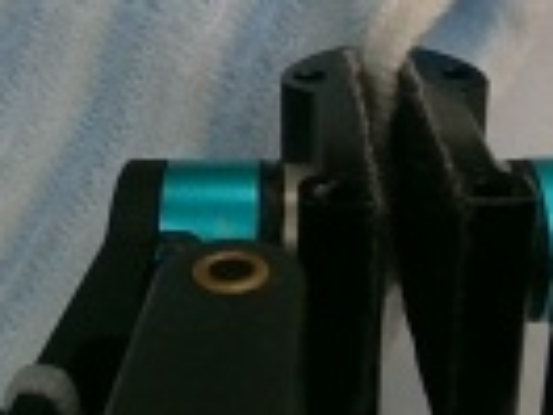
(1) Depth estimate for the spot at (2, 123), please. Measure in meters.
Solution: 0.119 meters
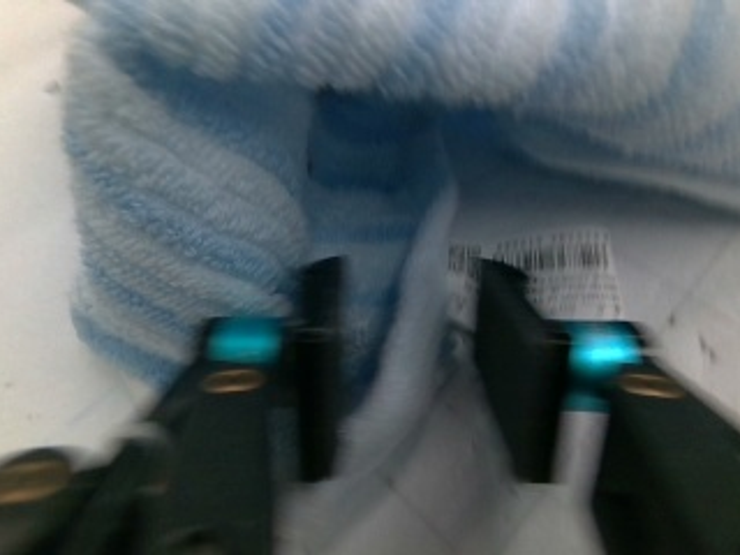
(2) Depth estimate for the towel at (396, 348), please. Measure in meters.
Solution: 0.093 meters
